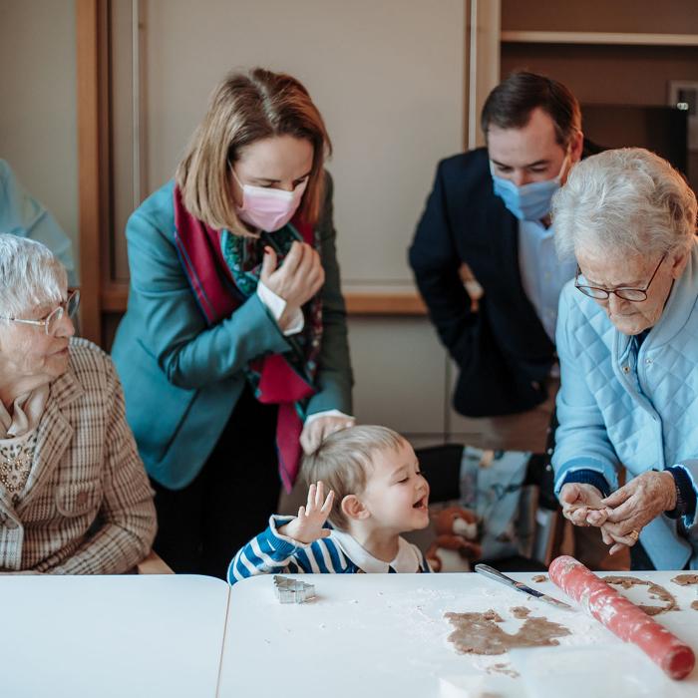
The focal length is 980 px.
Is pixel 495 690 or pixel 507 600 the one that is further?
pixel 507 600

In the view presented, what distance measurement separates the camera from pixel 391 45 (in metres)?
2.92

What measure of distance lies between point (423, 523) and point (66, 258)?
1.24 m

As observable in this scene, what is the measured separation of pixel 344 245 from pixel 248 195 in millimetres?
1013

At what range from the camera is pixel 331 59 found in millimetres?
2912

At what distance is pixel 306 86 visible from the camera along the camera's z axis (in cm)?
291

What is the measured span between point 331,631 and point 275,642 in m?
0.08

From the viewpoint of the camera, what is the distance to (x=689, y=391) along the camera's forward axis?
172cm

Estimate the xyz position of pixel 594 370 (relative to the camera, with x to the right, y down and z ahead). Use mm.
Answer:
(459, 40, 1823)

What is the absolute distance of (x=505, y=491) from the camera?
2.68 metres

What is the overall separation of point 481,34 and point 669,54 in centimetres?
77

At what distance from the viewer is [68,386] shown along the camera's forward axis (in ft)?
6.14

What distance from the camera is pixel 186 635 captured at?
1312mm

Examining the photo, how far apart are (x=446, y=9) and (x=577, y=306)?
1.44 meters

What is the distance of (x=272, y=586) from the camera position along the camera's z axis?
1.49m

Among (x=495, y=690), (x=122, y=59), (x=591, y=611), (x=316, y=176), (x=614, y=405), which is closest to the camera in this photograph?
(x=495, y=690)

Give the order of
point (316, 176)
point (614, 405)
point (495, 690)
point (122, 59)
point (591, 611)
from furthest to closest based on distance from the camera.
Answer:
point (122, 59), point (316, 176), point (614, 405), point (591, 611), point (495, 690)

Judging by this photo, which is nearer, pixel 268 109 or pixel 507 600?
pixel 507 600

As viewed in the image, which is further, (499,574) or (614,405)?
(614,405)

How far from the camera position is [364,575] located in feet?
5.08

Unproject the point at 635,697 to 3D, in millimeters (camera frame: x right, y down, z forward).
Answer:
(336, 408, 1145)

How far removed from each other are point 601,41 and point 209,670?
254 centimetres

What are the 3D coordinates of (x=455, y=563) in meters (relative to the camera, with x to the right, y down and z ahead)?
(0.29, 0.59, 2.66)
